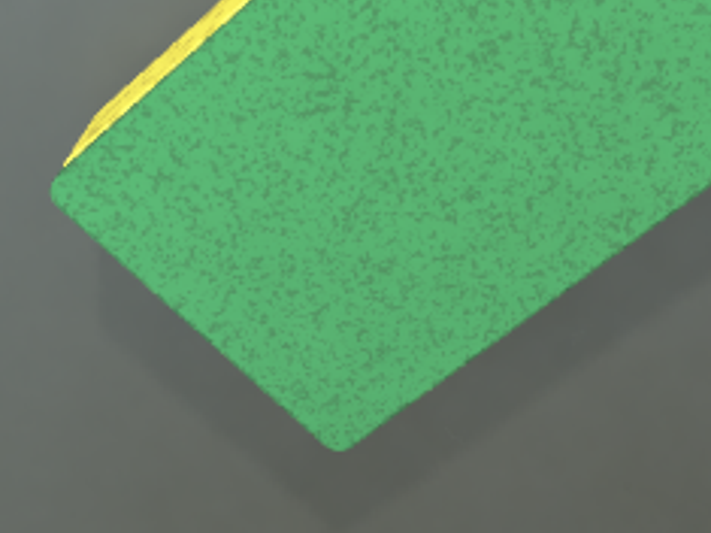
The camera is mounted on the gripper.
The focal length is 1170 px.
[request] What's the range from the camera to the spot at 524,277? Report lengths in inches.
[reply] 6.7 in
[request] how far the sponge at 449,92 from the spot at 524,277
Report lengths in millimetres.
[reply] 31 mm
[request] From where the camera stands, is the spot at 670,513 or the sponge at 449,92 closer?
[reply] The sponge at 449,92
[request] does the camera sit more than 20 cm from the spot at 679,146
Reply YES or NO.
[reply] NO
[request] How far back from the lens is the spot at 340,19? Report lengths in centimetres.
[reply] 15.3 cm
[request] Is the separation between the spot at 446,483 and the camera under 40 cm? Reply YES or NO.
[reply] YES
